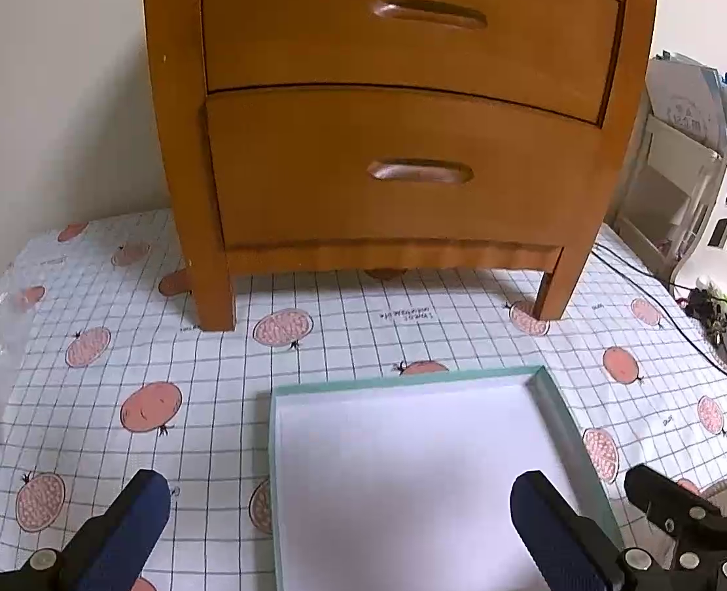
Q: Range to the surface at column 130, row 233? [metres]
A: Around 0.620 metres.
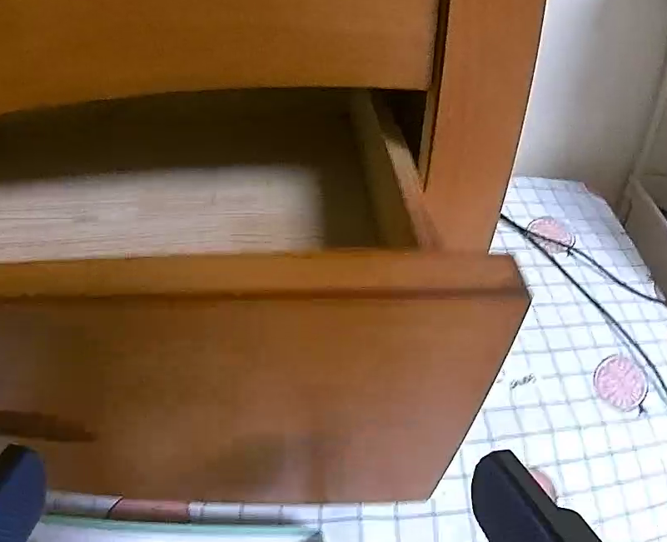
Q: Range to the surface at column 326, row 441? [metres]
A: Around 0.186 metres.
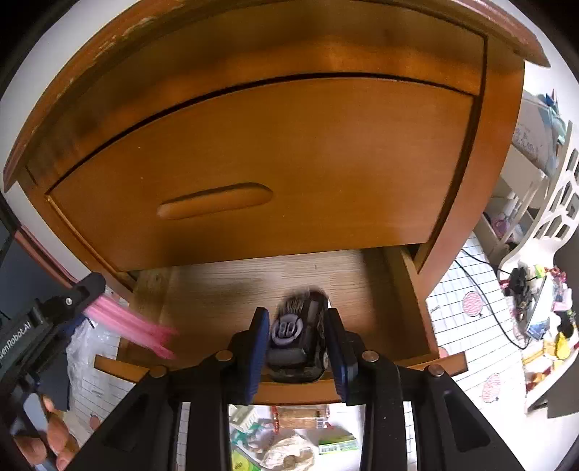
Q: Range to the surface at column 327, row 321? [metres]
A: Around 0.107 metres.
